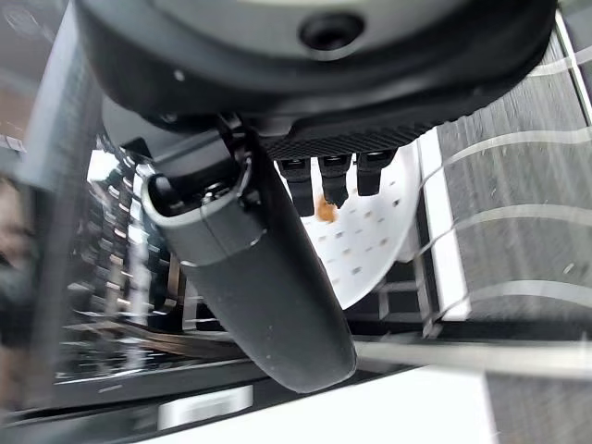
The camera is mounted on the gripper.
- What's the z-distance of the surface at x=49, y=400 from the camera? Roughly is fine. Answer in a sentence.
- The z-distance from the camera to the surface at x=49, y=400 is 162 mm.
- What distance separates the surface at x=192, y=400 from the camera? Roughly is fine. Answer in a sentence.
- The depth of the surface at x=192, y=400 is 214 mm.
- From the camera, how far is the surface at x=393, y=129? Roughly is fine. Answer in a sentence.
- The image puts the surface at x=393, y=129 at a depth of 65 mm.
- I'm checking: the surface at x=239, y=37 further than 22 mm from the camera? (yes/no)
- yes
- distance camera the surface at x=355, y=43
Roughly is fine. Answer in a sentence.
- The surface at x=355, y=43 lies at roughly 43 mm from the camera.
